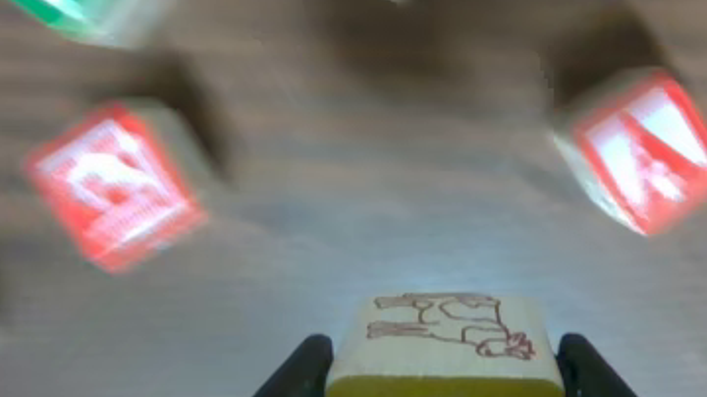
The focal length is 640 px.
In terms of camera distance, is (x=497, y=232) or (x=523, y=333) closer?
(x=523, y=333)

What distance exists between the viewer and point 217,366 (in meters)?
0.20

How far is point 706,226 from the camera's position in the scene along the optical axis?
18.2 cm

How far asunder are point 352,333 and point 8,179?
0.14 m

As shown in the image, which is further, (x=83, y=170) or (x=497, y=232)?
(x=497, y=232)

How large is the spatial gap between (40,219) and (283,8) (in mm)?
93

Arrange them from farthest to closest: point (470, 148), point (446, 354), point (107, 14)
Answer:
point (470, 148) → point (107, 14) → point (446, 354)

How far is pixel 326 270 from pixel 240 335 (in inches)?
1.28

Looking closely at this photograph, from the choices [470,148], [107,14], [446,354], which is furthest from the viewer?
[470,148]

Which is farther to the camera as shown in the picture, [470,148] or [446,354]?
[470,148]

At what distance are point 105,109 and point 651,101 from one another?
0.15 metres

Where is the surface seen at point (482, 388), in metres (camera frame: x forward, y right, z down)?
(0.080, 0.016, 0.023)

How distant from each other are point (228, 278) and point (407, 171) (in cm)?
6.1

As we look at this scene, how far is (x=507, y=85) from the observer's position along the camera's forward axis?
18.0cm

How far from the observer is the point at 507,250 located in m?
0.19

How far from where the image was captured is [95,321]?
0.661 ft

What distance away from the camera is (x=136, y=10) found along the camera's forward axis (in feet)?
0.56

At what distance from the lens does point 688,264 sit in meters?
0.18

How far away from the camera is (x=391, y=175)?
187 mm

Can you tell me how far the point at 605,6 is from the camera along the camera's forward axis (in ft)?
0.57

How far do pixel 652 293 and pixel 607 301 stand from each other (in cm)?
1.4

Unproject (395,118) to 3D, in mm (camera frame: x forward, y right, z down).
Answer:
(184, 13, -23)

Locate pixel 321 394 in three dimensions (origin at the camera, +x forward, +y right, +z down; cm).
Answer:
(8.4, -0.4, 2.5)
